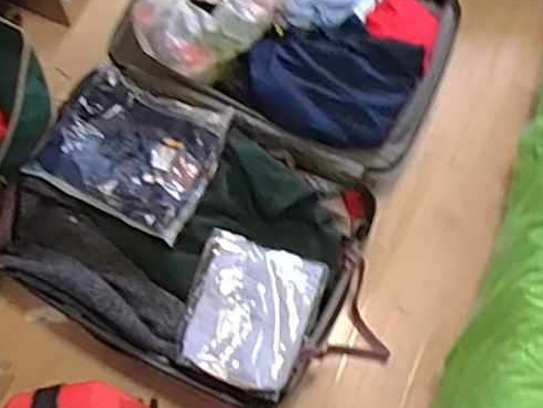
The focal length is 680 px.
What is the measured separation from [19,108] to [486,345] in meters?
0.996

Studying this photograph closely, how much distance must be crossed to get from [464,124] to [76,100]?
37.74 inches

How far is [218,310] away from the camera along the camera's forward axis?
1.419 metres

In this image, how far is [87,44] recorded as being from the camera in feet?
6.086

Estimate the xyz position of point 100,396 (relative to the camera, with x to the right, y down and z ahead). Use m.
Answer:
(-0.259, 0.291, 1.033)

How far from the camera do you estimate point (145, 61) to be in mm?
1565

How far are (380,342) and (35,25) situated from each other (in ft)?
3.942

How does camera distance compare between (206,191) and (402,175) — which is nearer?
(206,191)

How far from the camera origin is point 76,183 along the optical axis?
4.877 feet

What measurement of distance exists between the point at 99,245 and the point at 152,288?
7.33 inches

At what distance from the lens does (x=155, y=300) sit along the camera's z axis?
1.457m

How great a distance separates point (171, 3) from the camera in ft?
5.166

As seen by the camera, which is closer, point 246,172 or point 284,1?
point 246,172

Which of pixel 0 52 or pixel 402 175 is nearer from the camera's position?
pixel 0 52

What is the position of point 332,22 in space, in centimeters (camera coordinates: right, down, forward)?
(14.9, -44.5, 164.8)

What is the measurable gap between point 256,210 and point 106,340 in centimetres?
43.8

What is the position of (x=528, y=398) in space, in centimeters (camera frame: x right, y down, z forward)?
(39.7, 30.0, 108.3)

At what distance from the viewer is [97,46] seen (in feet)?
6.149

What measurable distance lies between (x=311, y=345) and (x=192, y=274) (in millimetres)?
294

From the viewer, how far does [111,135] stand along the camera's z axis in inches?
62.23

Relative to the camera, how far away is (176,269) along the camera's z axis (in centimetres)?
146.6
